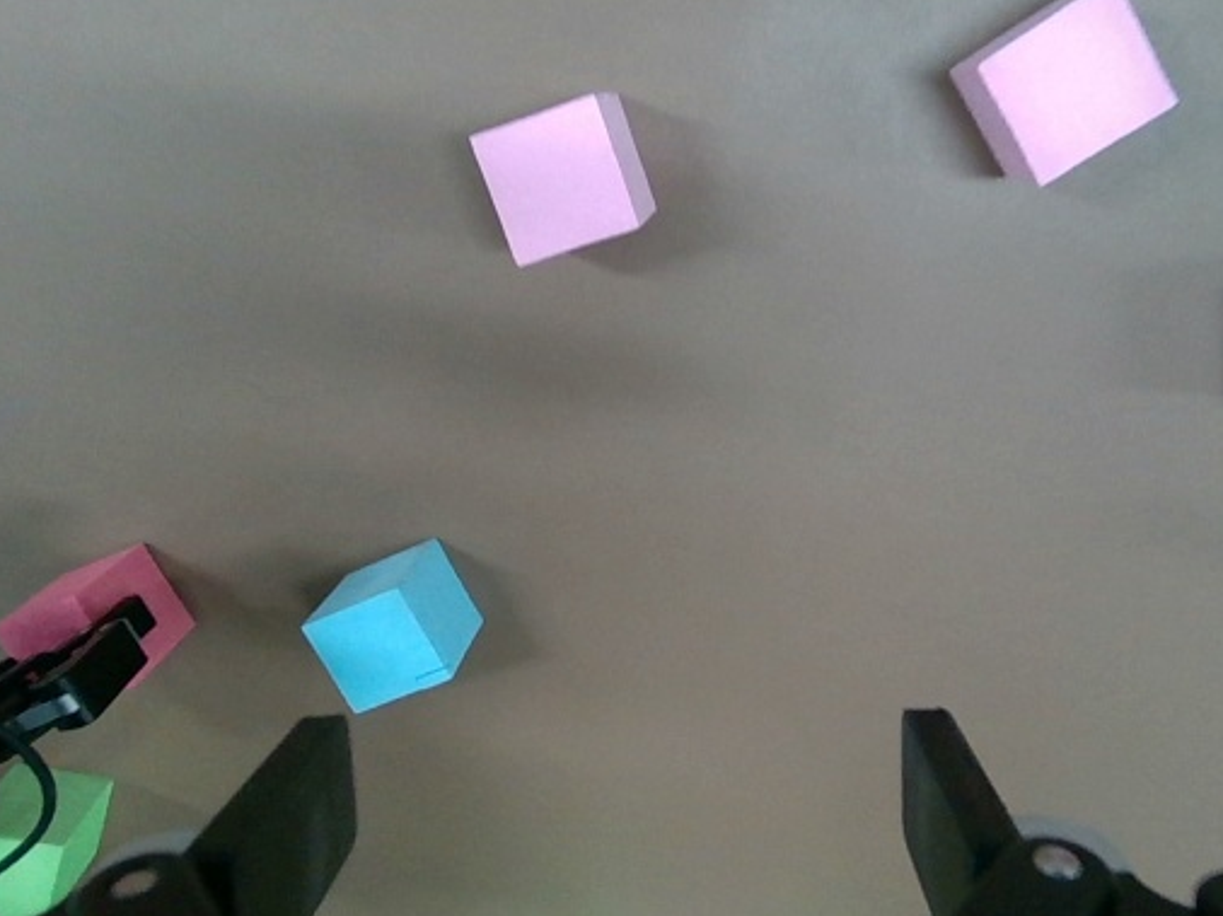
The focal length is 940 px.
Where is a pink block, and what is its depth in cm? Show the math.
Pixel: (1076, 78)
Edge pixels: (1027, 19), (1103, 145)
Apparent span = sqrt((1103 - 1027)**2 + (145 - 19)**2) = 147 px
Real span ~ 6.1 cm
Depth = focal length * real span / apparent span = 940 * 6.1 / 147 = 39.0 cm
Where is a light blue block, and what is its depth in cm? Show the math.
Pixel: (392, 632)
Edge pixels: (328, 666), (466, 591)
Apparent span = sqrt((466 - 328)**2 + (666 - 591)**2) = 157 px
Real span ~ 8.0 cm
Depth = focal length * real span / apparent span = 940 * 8.0 / 157 = 47.9 cm
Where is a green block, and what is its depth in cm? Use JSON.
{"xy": [44, 876], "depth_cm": 55.1}
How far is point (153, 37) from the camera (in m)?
0.461
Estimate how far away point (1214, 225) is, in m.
0.446
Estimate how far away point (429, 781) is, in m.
0.583
